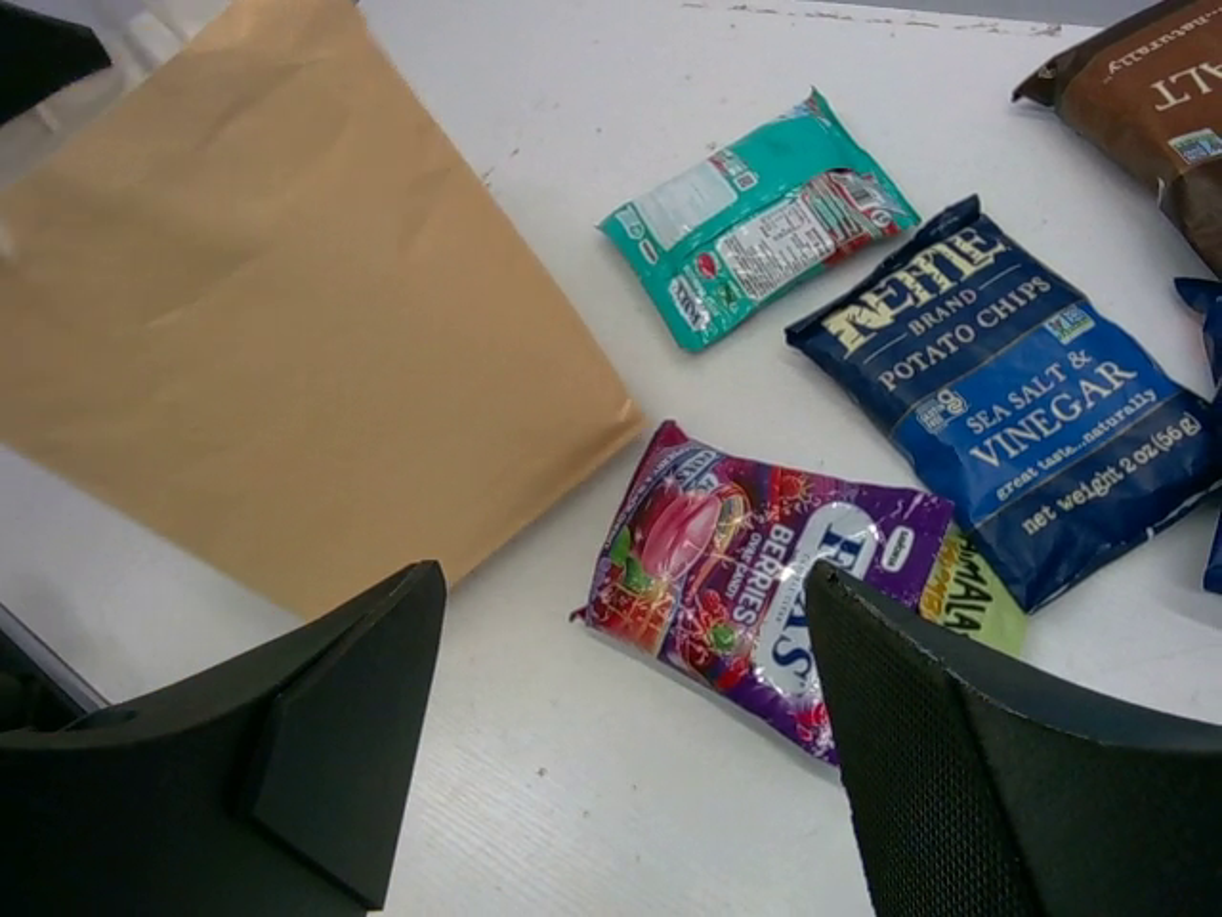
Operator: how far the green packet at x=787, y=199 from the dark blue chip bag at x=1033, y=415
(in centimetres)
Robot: That's roughly 19.8 centimetres.
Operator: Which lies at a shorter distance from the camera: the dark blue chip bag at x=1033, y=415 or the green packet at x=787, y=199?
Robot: The dark blue chip bag is in front.
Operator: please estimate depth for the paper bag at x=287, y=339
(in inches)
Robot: Looks like 12.3 inches.
